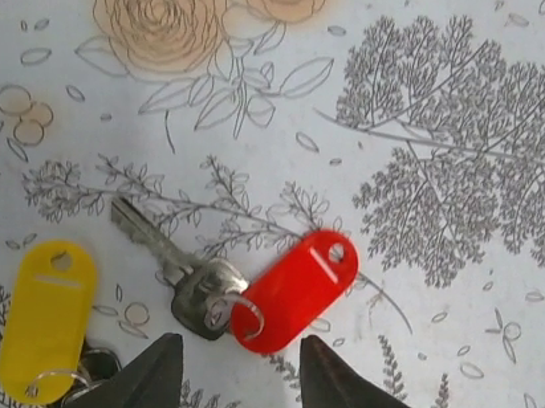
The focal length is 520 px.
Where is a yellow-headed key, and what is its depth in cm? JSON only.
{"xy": [51, 319], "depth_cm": 14.8}
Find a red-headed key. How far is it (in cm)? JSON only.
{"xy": [295, 290], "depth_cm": 16.3}
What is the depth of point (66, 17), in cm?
14.9
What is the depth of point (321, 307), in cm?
16.6
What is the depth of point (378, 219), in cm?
17.0
